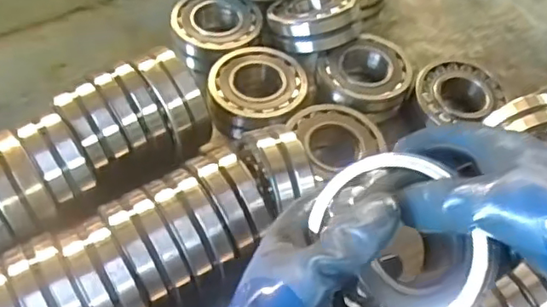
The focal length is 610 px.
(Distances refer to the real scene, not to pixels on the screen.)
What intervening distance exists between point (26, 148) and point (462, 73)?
519mm

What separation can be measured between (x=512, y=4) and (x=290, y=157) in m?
0.544

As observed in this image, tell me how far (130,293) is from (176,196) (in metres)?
0.091

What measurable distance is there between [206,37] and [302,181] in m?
0.296

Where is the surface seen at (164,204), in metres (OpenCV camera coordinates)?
(-0.095, 0.044, 0.528)

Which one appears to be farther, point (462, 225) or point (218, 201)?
point (218, 201)

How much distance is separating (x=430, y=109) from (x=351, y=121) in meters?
0.109

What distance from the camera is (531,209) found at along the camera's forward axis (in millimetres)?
319

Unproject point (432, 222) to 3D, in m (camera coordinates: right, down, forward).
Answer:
(0.094, 0.041, 0.361)

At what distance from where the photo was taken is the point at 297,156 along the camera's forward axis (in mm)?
571

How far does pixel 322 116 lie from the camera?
700 mm

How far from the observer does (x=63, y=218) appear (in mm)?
575

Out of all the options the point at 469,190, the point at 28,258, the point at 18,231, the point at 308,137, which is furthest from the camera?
the point at 308,137

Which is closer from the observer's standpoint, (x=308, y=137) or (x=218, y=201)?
(x=218, y=201)

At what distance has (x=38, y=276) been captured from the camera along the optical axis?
1.595 feet

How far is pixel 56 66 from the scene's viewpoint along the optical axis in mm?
771

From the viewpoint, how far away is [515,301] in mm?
502

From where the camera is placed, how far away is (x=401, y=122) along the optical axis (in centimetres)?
76.8

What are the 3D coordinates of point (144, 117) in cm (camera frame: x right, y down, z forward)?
(-12.9, -3.6, 60.9)

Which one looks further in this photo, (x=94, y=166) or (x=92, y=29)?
(x=92, y=29)

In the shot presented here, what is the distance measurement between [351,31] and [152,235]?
412mm

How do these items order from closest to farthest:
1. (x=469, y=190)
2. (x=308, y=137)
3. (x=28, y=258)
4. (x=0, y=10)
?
(x=469, y=190), (x=28, y=258), (x=308, y=137), (x=0, y=10)

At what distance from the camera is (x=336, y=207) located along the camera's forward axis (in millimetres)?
400
